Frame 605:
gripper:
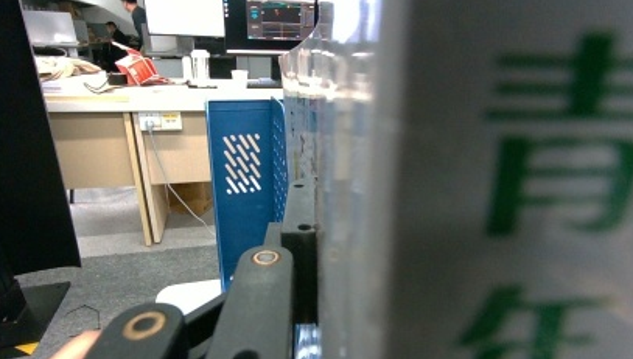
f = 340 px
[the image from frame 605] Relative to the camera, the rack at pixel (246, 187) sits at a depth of 0.48m.
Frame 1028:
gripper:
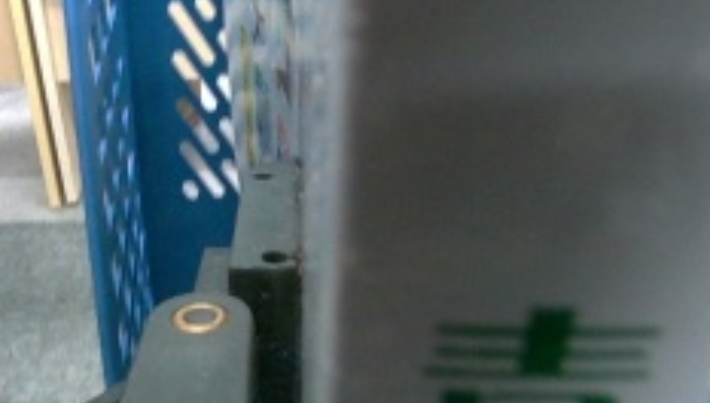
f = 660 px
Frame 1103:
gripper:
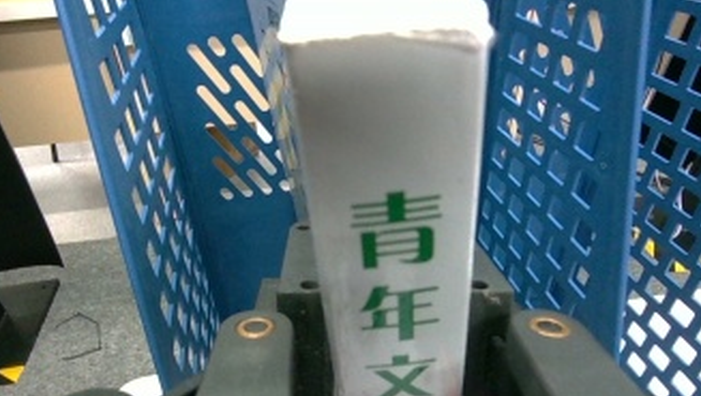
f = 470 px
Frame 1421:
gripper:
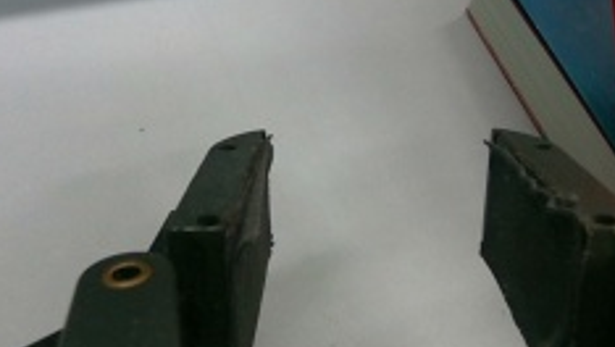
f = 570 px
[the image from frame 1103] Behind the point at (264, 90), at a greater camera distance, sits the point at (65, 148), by 1.78m.
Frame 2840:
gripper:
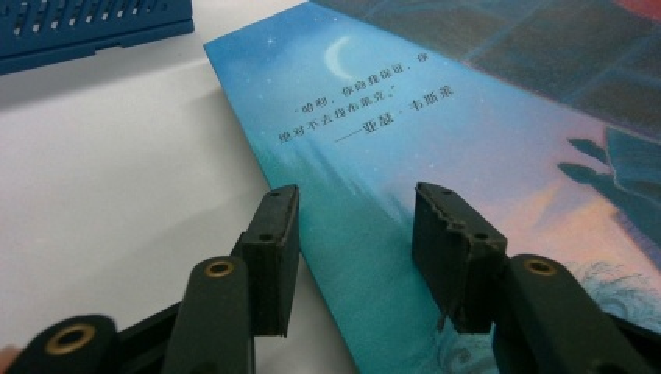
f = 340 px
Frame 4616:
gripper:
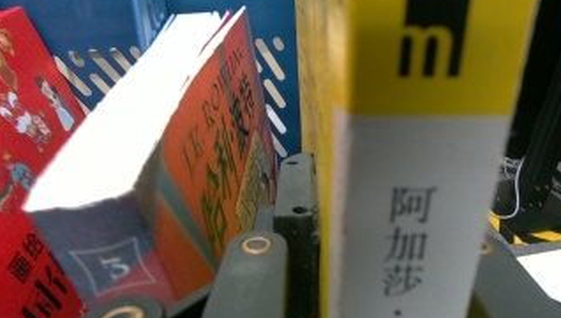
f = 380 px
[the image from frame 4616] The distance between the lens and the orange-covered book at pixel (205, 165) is 0.10m.
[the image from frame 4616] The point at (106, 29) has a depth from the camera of 0.21m.
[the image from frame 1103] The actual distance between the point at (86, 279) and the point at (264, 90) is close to 1.35m.
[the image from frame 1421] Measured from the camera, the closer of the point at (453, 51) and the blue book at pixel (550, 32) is the blue book at pixel (550, 32).
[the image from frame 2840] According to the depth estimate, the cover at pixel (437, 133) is 0.11m from the camera.
